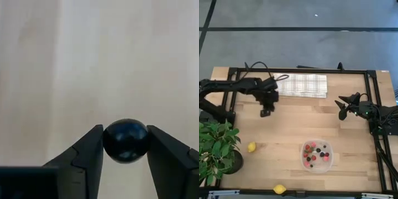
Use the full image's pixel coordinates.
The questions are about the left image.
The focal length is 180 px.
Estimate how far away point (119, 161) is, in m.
0.091
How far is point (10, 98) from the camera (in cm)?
14.2
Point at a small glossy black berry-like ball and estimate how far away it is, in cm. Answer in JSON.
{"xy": [125, 140], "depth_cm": 8.8}
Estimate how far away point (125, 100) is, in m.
0.163
